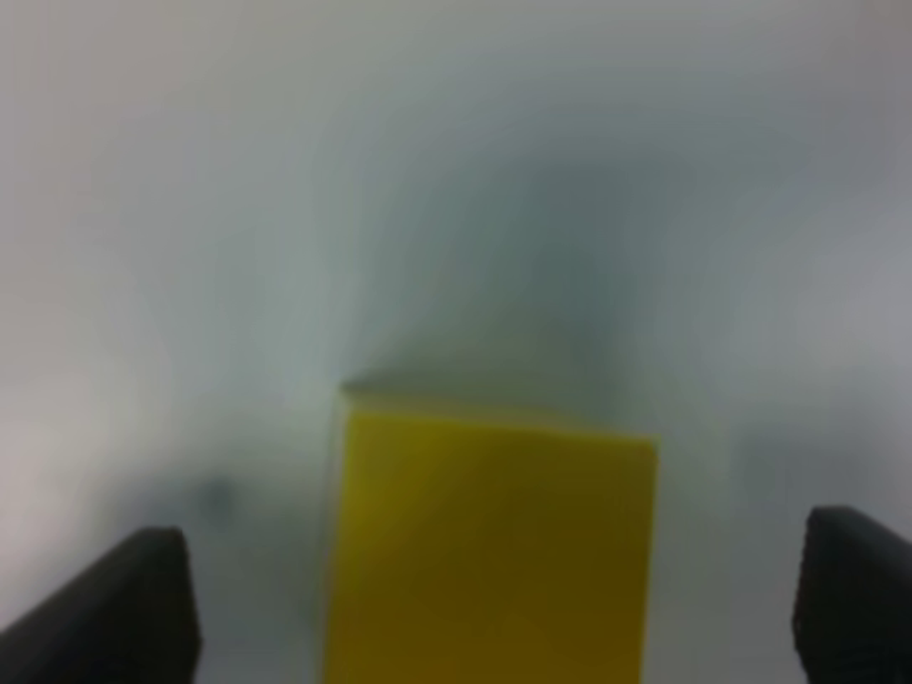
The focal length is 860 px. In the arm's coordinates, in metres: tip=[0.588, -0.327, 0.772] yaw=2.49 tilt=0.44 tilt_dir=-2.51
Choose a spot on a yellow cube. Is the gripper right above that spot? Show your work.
Yellow cube: at (492, 547)
Where the gripper would land: (486, 567)
Error right in the picture ≈ -0.003 m
Error up in the picture ≈ 0.008 m
Picture right, in the arm's axes = (cos(yaw), sin(yaw)) = (cos(2.49), sin(2.49)) = (-0.795, 0.606)
Picture up, in the arm's axes = (-sin(yaw), cos(yaw)) = (-0.606, -0.795)
Move = error right · picture right + error up · picture up = -0.003 · (-0.795, 0.606) + 0.008 · (-0.606, -0.795) = (-0.002, -0.008) m
Goal = tip + move = (0.588, -0.327) + (-0.002, -0.008) = (0.586, -0.335) m
Length of the move = √((-0.002)² + (-0.008)²) = 0.008 m
Lined up (within 0.02 m)? 0.008 < 0.02, so yes
